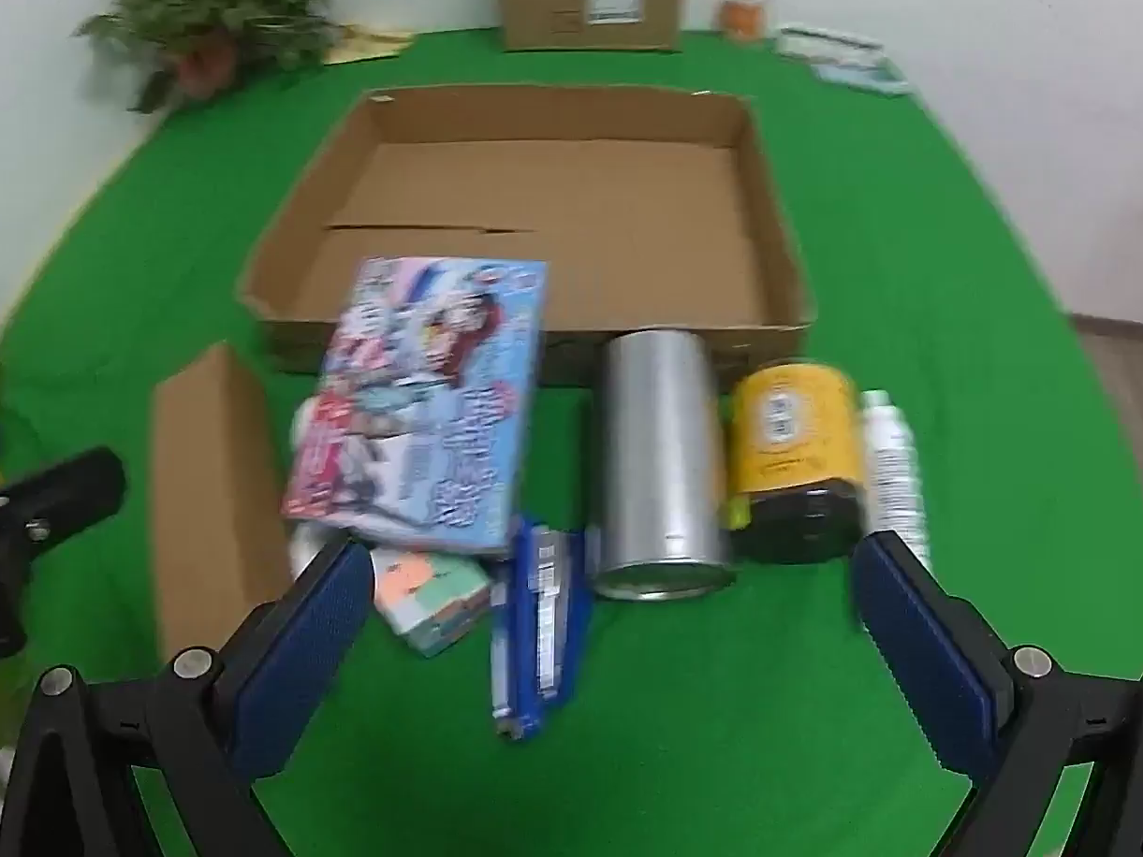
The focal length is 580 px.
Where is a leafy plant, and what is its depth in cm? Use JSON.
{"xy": [226, 1], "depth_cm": 65.1}
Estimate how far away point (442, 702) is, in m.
0.32
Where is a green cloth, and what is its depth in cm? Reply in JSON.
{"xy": [736, 769], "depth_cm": 29.3}
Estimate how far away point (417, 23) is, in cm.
86.5
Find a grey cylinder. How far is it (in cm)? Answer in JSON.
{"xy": [663, 545], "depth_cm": 30.8}
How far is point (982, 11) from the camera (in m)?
0.80
